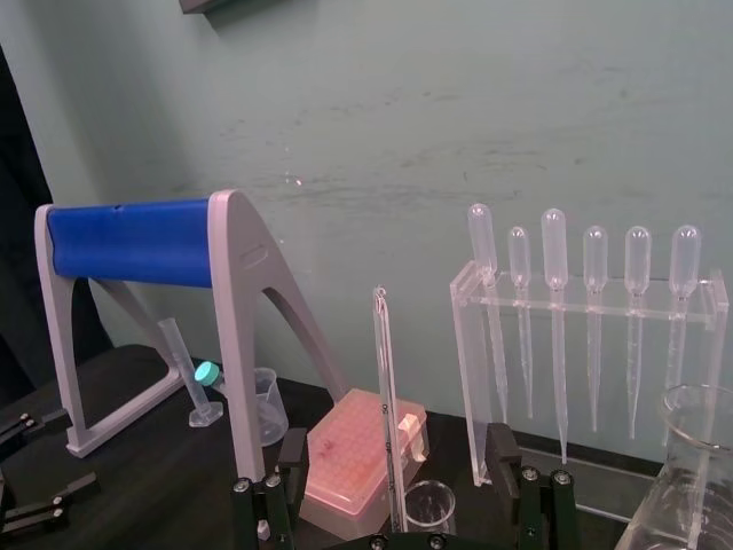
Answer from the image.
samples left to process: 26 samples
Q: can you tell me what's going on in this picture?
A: a robot gripper is in front of a dark table holding lab gear, including a clear rack of plastic droppers, a pink-lidded box, some clear containers and a blue and grey stand, against a pale wall.
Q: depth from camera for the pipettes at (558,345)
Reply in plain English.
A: It's 31.9 centimetres away.
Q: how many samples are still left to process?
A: there are 26 samples left to process.
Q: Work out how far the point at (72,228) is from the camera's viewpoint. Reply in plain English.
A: 44.9 centimetres, roughly.
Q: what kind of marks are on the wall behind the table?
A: the wall has faint dark horizontal scuffs and smudges on it.
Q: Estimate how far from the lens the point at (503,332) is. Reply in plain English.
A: That's 64.9 centimetres.
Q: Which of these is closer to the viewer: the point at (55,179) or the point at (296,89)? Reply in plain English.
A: Looks like the point at (296,89).
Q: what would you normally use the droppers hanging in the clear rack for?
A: transferring small amounts of liquid
